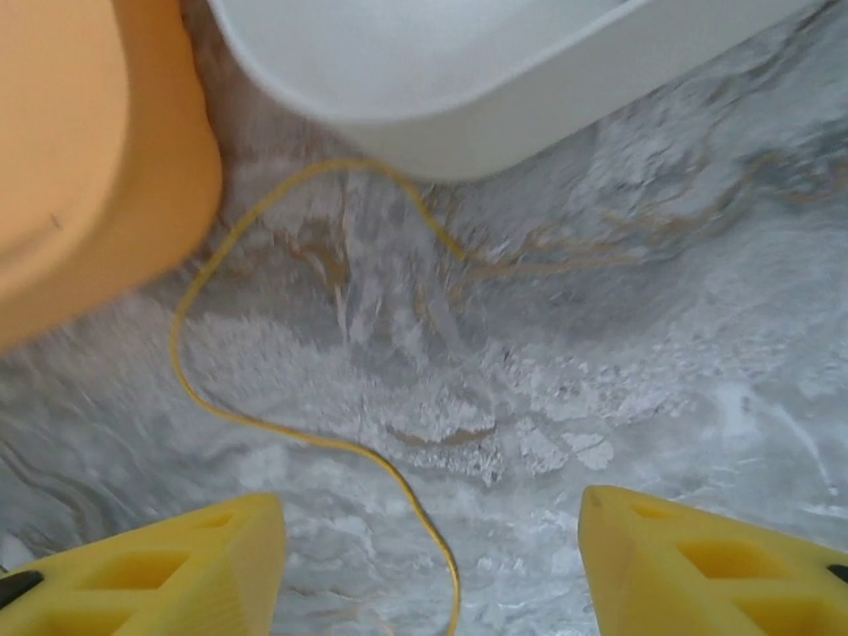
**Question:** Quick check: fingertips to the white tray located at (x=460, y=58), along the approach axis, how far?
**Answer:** approximately 14.1 centimeters

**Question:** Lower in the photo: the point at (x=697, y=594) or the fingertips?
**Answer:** the point at (x=697, y=594)

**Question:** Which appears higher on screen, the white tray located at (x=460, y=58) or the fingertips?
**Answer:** the white tray located at (x=460, y=58)

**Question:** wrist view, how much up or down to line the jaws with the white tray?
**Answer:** up 7.8 centimeters

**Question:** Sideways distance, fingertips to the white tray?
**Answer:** right 1.2 centimeters

